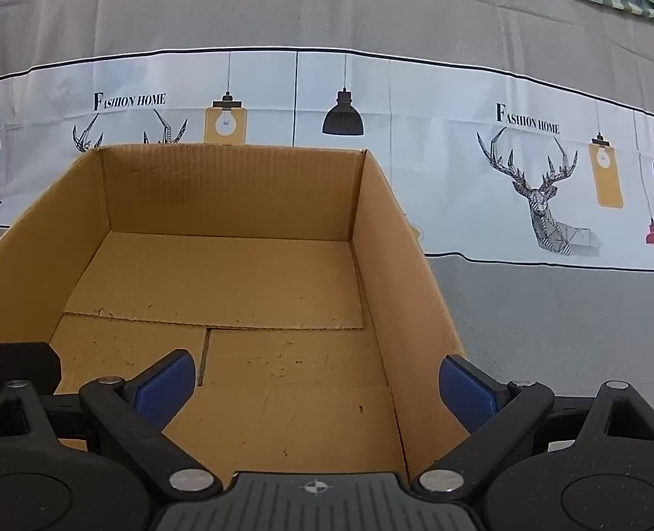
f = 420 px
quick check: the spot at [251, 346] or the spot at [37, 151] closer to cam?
spot at [251, 346]
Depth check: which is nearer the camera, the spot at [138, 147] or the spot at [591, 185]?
spot at [138, 147]
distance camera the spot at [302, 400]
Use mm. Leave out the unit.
282
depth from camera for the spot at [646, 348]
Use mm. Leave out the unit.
373
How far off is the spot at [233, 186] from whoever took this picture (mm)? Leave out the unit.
402
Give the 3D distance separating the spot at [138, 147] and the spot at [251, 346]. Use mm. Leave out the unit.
222
